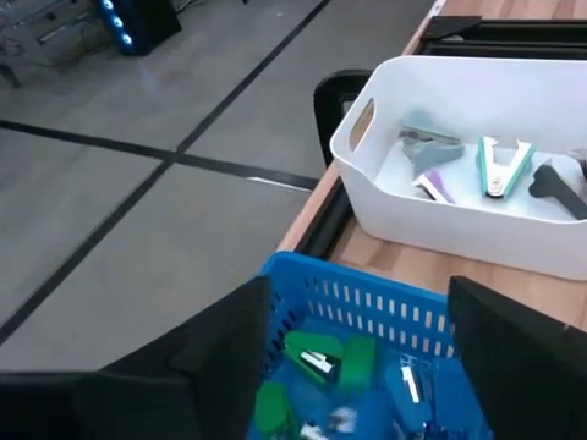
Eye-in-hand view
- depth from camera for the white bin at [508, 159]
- 12.0in
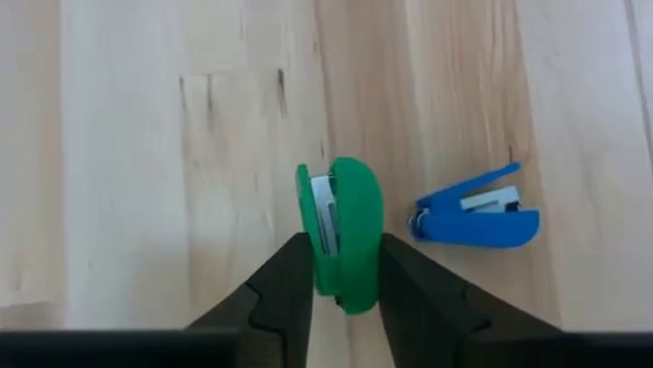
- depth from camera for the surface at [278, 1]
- 6.0in
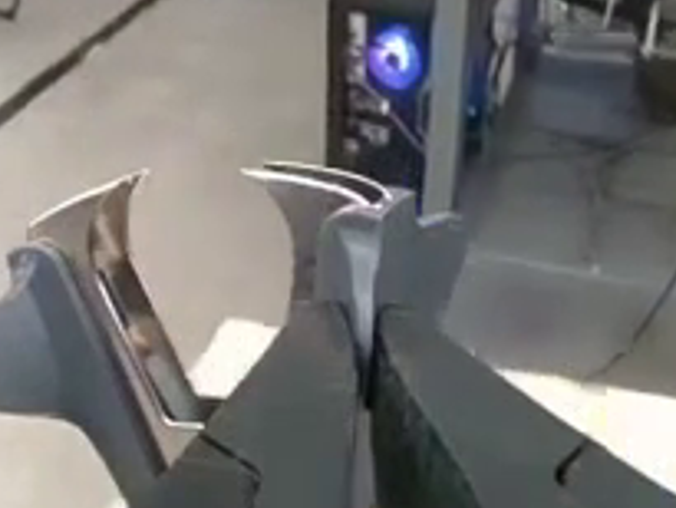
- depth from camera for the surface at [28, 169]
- 104.3in
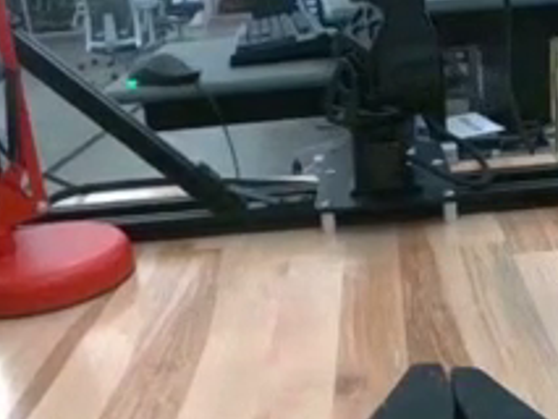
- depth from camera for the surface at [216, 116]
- 47.5in
